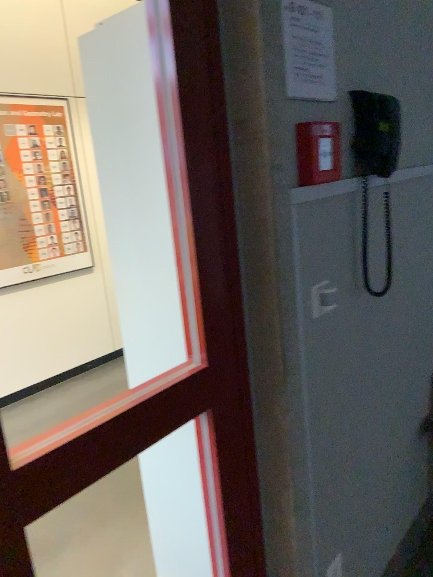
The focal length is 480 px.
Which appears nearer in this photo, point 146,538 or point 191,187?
point 191,187

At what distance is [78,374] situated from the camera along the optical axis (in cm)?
384

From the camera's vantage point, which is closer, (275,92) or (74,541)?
(275,92)

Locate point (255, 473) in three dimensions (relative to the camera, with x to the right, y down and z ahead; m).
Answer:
(0.09, 0.44, 1.10)

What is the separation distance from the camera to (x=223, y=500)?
41.1 inches

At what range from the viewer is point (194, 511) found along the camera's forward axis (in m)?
1.56

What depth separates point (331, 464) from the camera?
1.35 m

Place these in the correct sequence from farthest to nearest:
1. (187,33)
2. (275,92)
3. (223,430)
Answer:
(223,430), (275,92), (187,33)

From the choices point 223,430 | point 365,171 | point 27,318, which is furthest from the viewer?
point 27,318

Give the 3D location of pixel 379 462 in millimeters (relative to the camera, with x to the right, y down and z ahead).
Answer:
(562, 619, 1652)

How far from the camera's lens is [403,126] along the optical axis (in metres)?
1.46

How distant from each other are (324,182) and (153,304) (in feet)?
2.15

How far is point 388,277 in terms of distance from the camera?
57.5 inches

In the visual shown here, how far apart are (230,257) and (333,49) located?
2.16 feet

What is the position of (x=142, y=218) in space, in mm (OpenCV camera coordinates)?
(-216, -187, 1415)

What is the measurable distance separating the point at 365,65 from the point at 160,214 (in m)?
0.70

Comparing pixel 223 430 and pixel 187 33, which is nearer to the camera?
pixel 187 33

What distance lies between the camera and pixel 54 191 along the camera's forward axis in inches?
142

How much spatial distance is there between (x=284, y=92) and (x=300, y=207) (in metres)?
0.24

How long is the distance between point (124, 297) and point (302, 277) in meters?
0.64

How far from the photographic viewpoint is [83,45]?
1478 mm

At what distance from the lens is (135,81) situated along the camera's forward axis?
1.25 meters

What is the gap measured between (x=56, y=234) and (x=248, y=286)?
294 cm
